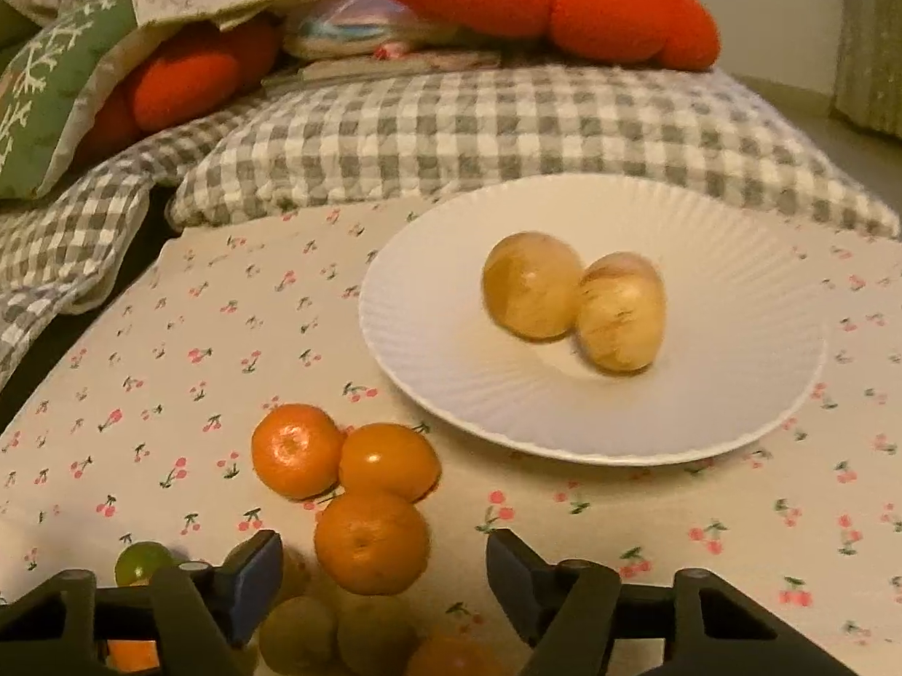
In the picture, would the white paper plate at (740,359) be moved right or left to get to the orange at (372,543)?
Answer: Left
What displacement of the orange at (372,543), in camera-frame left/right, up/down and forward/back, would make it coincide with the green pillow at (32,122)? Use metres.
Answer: 0.336 m left, 0.324 m up, 0.218 m forward
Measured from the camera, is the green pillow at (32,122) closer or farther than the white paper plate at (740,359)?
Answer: Farther
